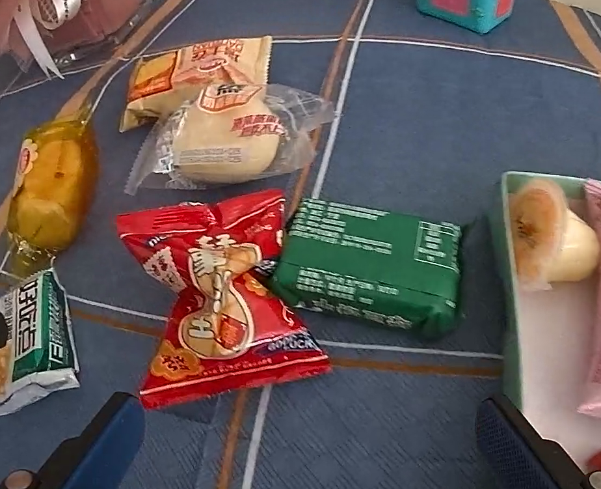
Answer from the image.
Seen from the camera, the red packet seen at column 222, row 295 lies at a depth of 13 cm.
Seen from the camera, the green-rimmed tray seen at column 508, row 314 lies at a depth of 13 cm.
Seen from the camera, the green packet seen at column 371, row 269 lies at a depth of 15 cm.
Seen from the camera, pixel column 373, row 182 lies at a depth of 20 cm.
